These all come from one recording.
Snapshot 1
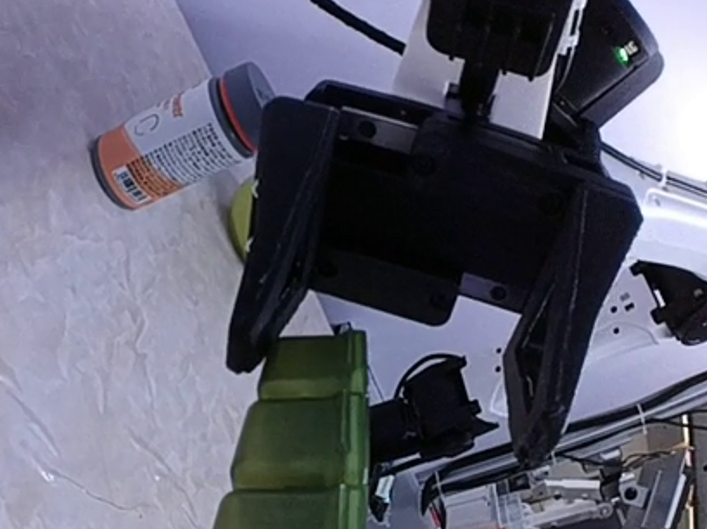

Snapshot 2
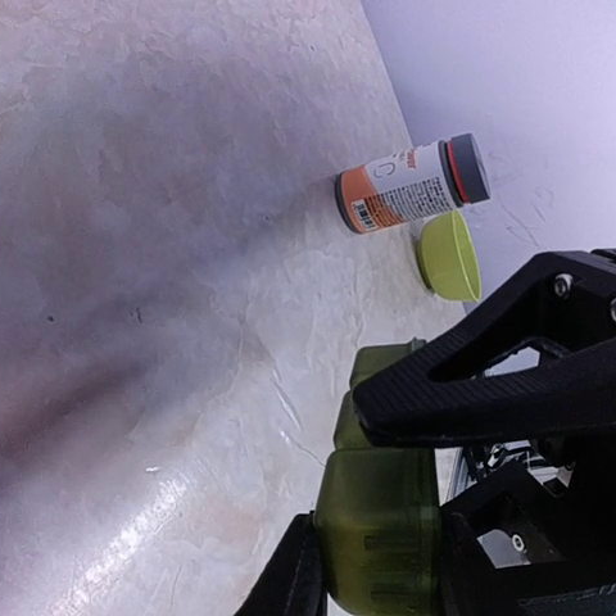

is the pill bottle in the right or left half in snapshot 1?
left
